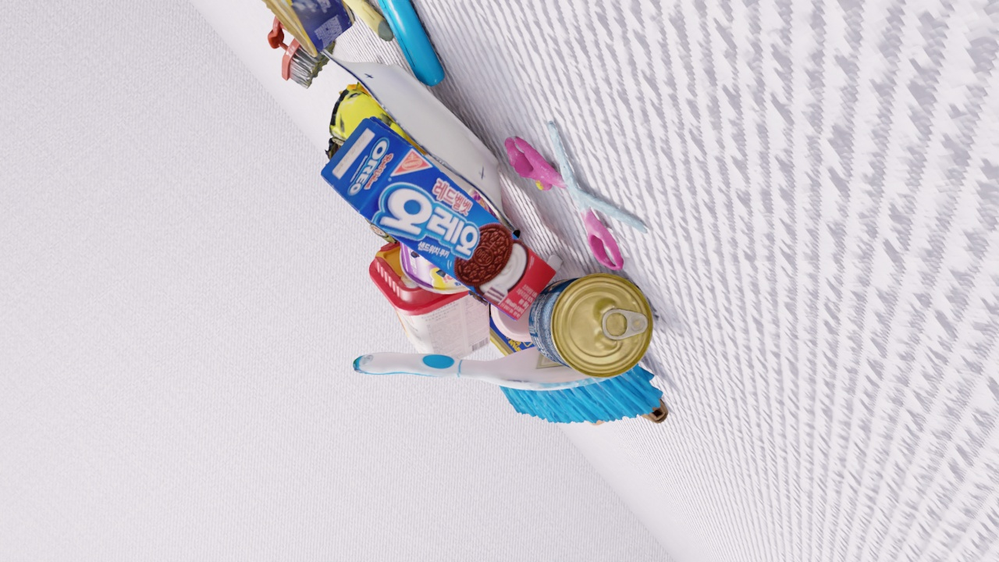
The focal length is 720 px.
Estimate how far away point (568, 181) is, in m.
0.453
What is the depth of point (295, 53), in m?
0.791
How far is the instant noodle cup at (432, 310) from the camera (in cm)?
77.8
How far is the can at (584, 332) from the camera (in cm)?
56.5
